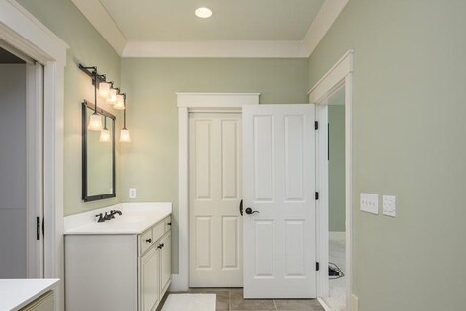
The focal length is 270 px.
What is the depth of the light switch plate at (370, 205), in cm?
173.7
